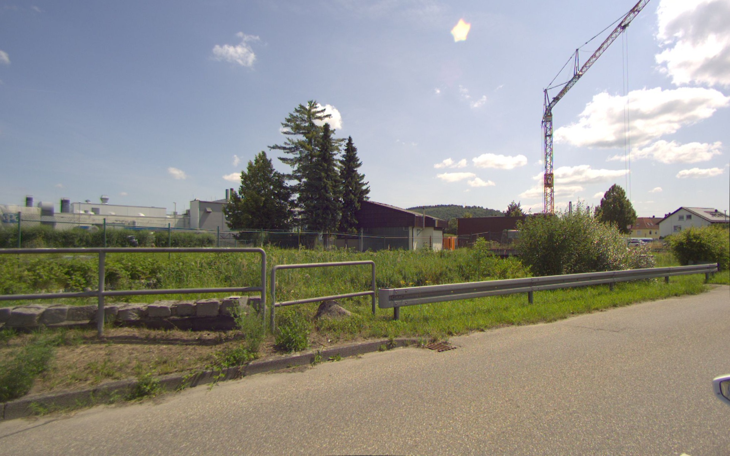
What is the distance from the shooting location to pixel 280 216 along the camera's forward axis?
47.1m

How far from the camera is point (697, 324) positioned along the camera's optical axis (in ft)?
21.7

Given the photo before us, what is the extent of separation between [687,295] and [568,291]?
3688 millimetres

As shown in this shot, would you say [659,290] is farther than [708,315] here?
Yes

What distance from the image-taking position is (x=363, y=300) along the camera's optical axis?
1819 centimetres

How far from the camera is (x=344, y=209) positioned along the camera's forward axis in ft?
141

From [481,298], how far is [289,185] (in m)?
41.3

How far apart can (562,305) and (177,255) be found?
15.6m

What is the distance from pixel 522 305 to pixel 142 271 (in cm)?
1377

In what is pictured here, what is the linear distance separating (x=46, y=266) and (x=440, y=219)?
38349 millimetres

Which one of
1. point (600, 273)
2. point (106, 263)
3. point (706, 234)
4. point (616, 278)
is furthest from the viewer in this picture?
point (706, 234)

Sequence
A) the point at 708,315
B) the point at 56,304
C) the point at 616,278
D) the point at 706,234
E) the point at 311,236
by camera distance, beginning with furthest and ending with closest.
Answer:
the point at 311,236 → the point at 706,234 → the point at 616,278 → the point at 56,304 → the point at 708,315

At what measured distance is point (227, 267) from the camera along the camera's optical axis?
59.9ft

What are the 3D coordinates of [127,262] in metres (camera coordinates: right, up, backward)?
(-9.51, -1.20, -14.80)

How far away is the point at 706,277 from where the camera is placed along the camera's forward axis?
15049 millimetres

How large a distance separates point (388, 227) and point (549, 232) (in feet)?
103

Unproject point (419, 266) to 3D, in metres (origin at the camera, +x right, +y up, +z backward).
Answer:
(3.12, -2.04, -22.56)

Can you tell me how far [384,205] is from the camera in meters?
42.9

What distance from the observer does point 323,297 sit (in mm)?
16972

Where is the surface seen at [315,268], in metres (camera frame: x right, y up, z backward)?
(-2.82, -1.98, -20.16)

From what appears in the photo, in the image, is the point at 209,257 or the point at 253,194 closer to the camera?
the point at 209,257

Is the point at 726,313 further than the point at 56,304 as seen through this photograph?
No

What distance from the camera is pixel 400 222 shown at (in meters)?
41.9
